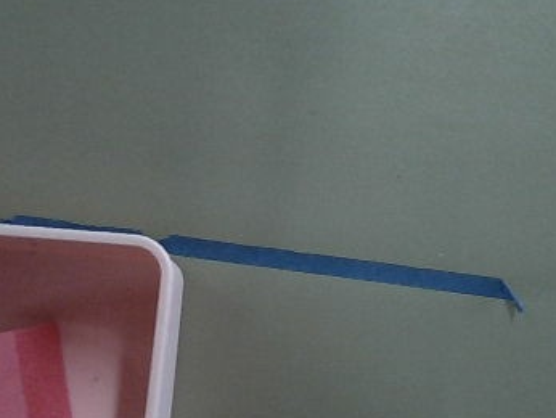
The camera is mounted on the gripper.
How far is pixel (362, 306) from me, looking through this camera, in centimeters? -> 37
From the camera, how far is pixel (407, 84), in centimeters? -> 38
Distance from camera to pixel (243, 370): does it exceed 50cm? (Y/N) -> N.
